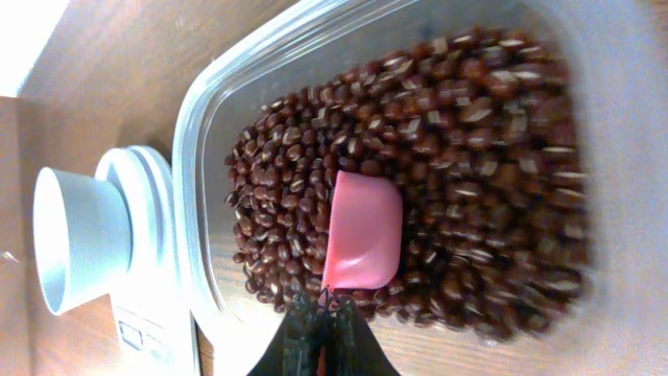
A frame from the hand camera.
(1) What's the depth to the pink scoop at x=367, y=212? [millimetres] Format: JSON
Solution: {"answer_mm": 108}
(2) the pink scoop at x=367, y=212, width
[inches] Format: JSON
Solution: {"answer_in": 0.9}
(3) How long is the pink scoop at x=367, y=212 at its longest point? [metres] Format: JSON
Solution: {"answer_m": 0.036}
